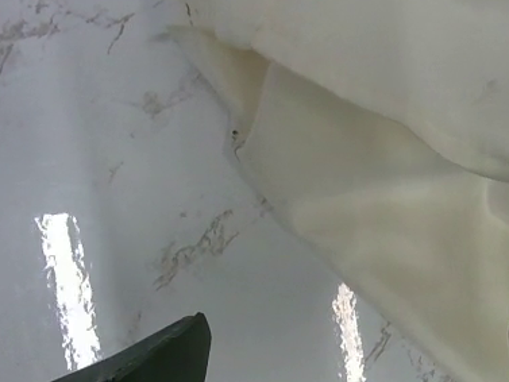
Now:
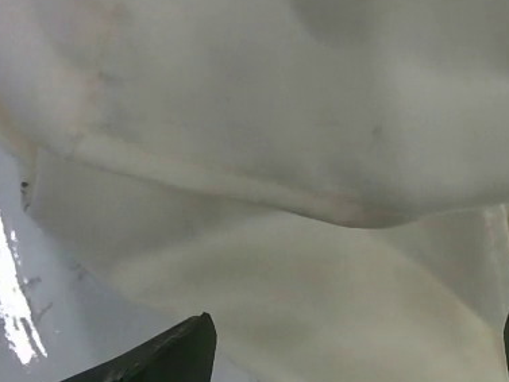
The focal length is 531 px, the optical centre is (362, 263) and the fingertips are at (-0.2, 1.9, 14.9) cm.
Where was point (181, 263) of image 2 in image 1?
[345, 208]
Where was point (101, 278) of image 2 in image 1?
[280, 213]
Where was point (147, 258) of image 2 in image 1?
[317, 202]
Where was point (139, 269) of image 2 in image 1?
[309, 211]
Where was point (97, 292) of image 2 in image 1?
[274, 226]
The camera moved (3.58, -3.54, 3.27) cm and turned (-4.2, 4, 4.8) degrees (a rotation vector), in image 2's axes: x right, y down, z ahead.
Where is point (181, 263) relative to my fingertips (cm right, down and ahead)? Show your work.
In image 1: (345, 208)
Lens distortion: small
Corrected for the turn = (345, 208) rotated by (4.2, -4, -4.8) degrees = (301, 171)
Parallax in x = 301 - 181 = 120 px
Pixels from centre = 301 - 362 = -61 px
Depth = (focal length * move right - pixels from centre * move ahead) / parallax = (531 * 3.58 - (-61) * 3.27) / 120 = (1900.98 - (-199.47)) / 120 = 2100.45 / 120 = 17.5 cm
Right of the camera = (x - centre x) * depth / focal length = (181 - 362) * 17.5 / 531 = -6.0 cm
Down from the camera = (y - centre y) * depth / focal length = (263 - 263) * 17.5 / 531 = 0.0 cm
Offset = (right, down, depth) - fingertips = (-6.0, 0.0, 17.5) - (-0.2, 1.9, 14.9) = (-5.8, -1.9, 2.6) cm
Between the fingers? no
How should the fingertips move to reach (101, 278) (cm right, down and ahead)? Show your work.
In image 1: (280, 213)
Lens distortion: small
Corrected for the turn = (280, 213) rotated by (4.2, -4, -4.8) degrees = (235, 181)
Parallax in x = 235 - 101 = 134 px
Pixels from centre = 235 - 362 = -127 px
Depth = (focal length * move right - pixels from centre * move ahead) / parallax = (531 * 3.58 - (-127) * 3.27) / 134 = (1900.98 - (-415.29)) / 134 = 2316.27 / 134 = 17.3 cm
Right of the camera = (x - centre x) * depth / focal length = (101 - 362) * 17.3 / 531 = -8.5 cm
Down from the camera = (y - centre y) * depth / focal length = (278 - 263) * 17.3 / 531 = 0.5 cm
Offset = (right, down, depth) - fingertips = (-8.5, 0.5, 17.3) - (-0.2, 1.9, 14.9) = (-8.3, -1.4, 2.4) cm
Between the fingers? no
